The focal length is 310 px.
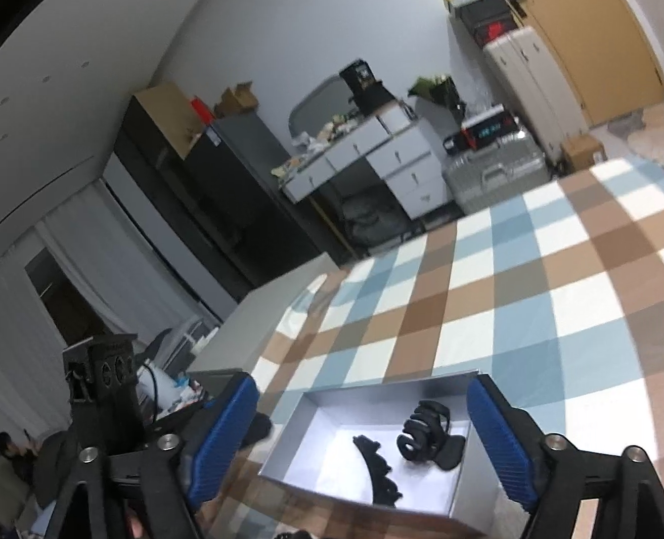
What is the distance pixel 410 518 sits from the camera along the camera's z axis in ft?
0.431

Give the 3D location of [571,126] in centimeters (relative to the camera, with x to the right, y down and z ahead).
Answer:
(110.5, -72.0, 104.1)

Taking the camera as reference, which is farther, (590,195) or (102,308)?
(102,308)

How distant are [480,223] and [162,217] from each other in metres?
3.022

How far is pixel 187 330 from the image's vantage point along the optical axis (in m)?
1.751

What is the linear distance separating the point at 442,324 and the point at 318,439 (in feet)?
0.608

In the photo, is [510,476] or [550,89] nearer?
[510,476]

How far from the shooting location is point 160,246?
2.993 meters

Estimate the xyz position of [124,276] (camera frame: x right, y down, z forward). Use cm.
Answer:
(-229.3, 3.2, 289.0)

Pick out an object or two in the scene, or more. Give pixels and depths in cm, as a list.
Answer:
- barrette [380,471]: 21.1 cm
- grey box [461,509]: 11.2 cm
- checked table [582,295]: 21.6 cm

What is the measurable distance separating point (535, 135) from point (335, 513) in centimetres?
162.7

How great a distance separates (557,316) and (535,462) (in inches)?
8.83

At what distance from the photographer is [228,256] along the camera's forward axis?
269.5cm

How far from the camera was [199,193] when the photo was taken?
240.2 cm

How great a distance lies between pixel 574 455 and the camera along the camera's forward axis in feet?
0.169

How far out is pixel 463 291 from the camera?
0.353 m

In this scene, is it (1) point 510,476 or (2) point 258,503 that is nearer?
(1) point 510,476

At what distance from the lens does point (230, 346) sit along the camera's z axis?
0.682 metres
